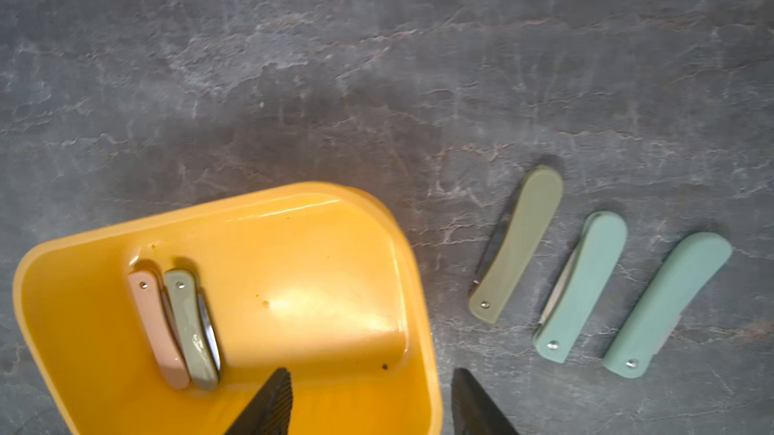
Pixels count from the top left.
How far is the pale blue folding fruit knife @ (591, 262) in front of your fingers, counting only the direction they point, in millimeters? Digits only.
86
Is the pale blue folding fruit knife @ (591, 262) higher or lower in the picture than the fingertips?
higher
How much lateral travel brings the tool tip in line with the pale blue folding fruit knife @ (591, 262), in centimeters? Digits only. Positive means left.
-13.5
